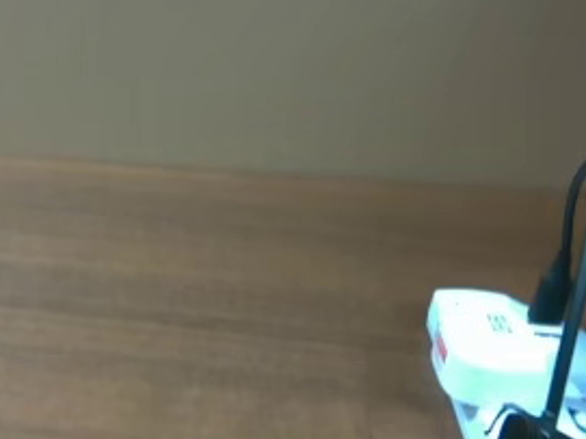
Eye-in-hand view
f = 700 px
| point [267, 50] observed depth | 58.8 cm |
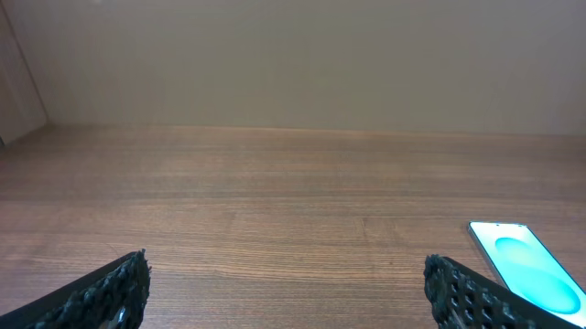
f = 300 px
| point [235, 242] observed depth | 34.2 cm |
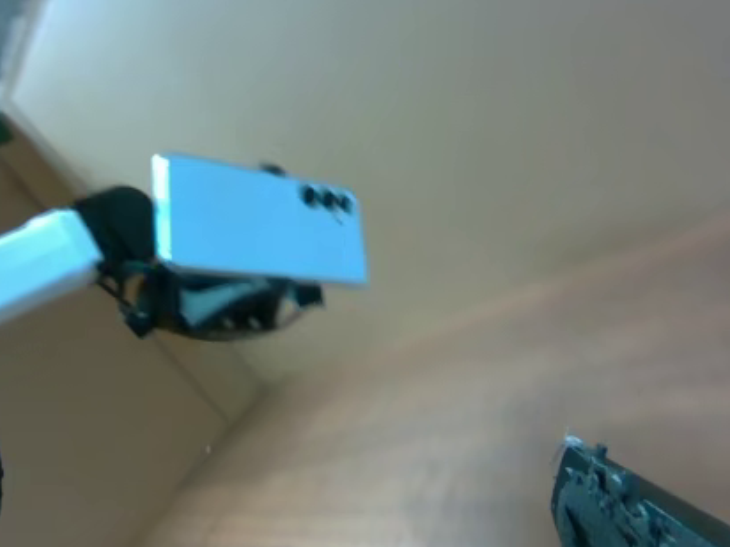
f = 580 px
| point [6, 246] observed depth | 38.9 cm |
